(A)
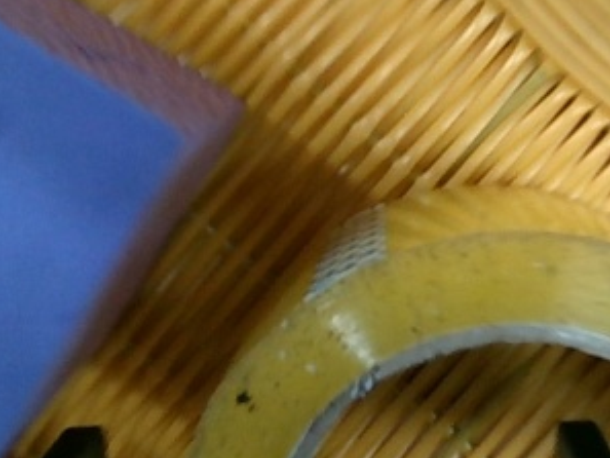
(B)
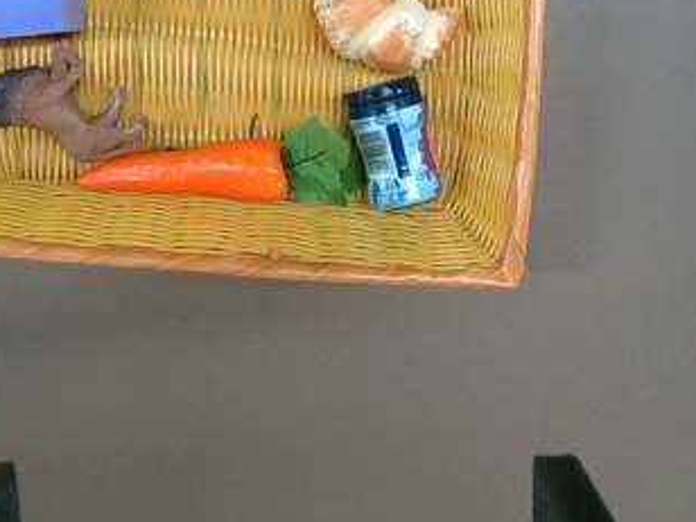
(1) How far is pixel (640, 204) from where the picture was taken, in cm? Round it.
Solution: Estimated at 60 centimetres.
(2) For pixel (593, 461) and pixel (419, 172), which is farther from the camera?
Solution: Pixel (593, 461) sits farther back.
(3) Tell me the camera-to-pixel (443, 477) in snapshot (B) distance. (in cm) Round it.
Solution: About 65 centimetres.
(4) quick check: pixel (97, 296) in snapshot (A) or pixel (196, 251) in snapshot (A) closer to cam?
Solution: Pixel (97, 296) in snapshot (A), by the look of it.
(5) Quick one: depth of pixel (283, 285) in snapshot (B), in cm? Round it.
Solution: 62 centimetres, roughly.
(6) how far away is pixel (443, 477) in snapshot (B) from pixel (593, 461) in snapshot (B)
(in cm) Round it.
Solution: Close to 11 centimetres.
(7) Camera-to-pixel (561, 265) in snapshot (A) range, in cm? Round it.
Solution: The camera is 12 centimetres from pixel (561, 265) in snapshot (A).
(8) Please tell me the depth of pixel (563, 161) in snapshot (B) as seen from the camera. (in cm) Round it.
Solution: It's 59 centimetres away.
